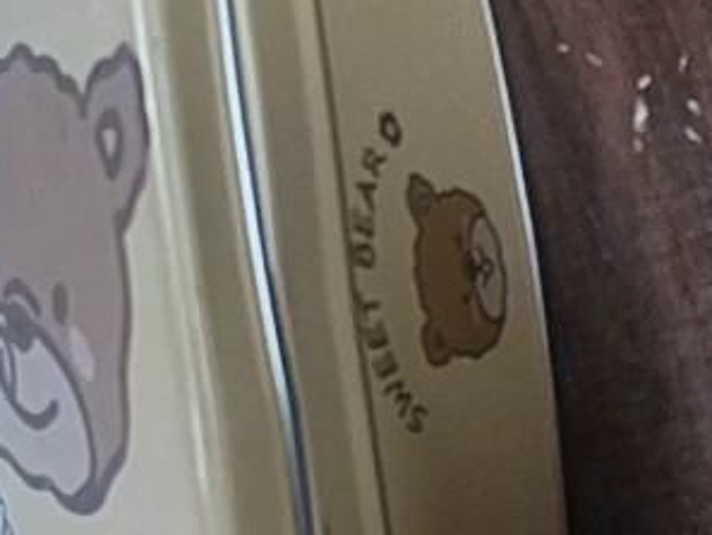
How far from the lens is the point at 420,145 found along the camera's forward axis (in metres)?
0.106

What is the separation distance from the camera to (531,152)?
0.419 ft

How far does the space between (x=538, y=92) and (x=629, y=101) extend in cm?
1.6

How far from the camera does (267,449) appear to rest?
79mm

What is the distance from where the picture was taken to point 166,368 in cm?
8.2

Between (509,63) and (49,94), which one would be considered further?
(509,63)

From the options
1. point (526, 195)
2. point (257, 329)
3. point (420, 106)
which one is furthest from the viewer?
point (526, 195)

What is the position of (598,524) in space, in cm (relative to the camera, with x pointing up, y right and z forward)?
(-4.1, 4.0, 12.3)

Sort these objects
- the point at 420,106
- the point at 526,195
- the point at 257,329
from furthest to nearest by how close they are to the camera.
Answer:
the point at 526,195
the point at 420,106
the point at 257,329

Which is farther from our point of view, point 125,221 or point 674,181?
point 674,181

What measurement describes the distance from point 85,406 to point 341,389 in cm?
3.5

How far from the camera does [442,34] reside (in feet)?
0.375

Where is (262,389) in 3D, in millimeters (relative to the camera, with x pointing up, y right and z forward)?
(-12, -9, 80)

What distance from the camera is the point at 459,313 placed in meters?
0.106

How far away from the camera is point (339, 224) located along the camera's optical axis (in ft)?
0.294

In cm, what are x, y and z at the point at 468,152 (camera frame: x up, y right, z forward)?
(1.7, 1.6, 11.4)

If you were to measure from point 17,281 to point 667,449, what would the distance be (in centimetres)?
10.0

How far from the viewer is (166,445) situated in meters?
0.084

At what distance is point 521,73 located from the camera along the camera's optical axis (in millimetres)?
128

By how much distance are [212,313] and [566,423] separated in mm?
70

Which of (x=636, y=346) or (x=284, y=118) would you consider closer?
(x=284, y=118)
